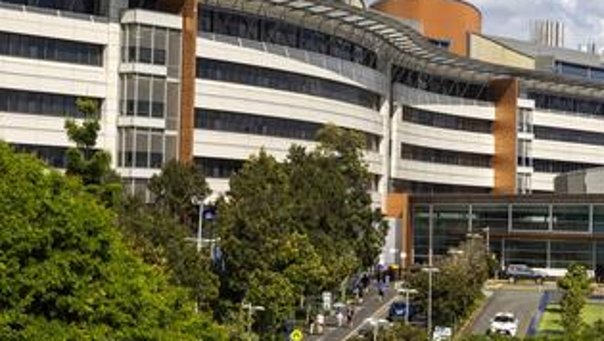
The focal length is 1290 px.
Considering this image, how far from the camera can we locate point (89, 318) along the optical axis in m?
38.7

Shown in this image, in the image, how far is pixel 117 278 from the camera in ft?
132

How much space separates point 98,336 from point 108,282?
2.30m

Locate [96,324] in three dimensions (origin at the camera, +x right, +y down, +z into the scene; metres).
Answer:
(-6.22, 4.68, 38.87)

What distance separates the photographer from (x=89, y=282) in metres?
39.1

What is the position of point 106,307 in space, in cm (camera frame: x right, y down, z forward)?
(-596, 418, 3910)

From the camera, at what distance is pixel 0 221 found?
37669 millimetres

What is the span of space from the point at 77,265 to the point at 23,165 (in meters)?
4.04

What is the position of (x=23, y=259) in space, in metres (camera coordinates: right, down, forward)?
(-8.24, 2.65, 37.91)

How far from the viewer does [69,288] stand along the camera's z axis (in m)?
38.5

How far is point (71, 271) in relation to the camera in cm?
3890

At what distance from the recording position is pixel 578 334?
69.8 meters

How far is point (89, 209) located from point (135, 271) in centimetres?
343

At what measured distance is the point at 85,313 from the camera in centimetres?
3832

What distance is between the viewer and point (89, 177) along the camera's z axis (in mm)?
70546

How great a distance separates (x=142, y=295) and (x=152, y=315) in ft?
2.36
